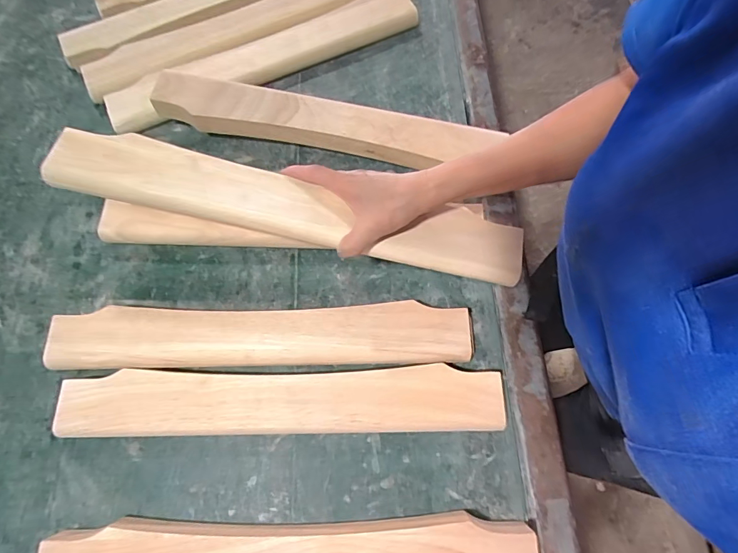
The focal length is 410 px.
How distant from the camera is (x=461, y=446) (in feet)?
1.50

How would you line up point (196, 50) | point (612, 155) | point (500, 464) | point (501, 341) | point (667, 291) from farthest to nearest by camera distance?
1. point (196, 50)
2. point (501, 341)
3. point (500, 464)
4. point (612, 155)
5. point (667, 291)

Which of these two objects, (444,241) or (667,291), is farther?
(444,241)

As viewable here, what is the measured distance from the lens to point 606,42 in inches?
60.90

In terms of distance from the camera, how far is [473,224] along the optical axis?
0.43 m

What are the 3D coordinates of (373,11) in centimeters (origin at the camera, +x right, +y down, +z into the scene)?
(0.6, -41.9, 64.6)

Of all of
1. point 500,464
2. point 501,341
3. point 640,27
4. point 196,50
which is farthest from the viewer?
point 196,50

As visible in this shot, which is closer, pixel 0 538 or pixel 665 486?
pixel 665 486

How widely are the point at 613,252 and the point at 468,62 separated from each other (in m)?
0.55

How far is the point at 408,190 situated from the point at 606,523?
1078mm

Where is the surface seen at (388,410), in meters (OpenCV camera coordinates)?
(0.021, 0.145, 0.442)

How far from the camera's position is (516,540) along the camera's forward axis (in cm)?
39.8

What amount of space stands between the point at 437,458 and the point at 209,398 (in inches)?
10.25

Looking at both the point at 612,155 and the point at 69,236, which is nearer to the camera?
the point at 612,155

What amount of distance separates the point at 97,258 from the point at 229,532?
1.234ft

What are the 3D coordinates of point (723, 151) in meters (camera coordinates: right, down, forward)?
(0.144, -0.051, 0.166)

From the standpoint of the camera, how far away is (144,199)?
16.27 inches

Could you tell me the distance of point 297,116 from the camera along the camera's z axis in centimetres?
54.8

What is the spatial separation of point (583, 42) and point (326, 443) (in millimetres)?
1754

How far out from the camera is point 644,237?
0.19 m

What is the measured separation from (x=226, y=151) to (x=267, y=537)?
0.49 meters

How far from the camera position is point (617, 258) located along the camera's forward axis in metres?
0.21

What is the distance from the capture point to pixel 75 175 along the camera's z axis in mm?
403
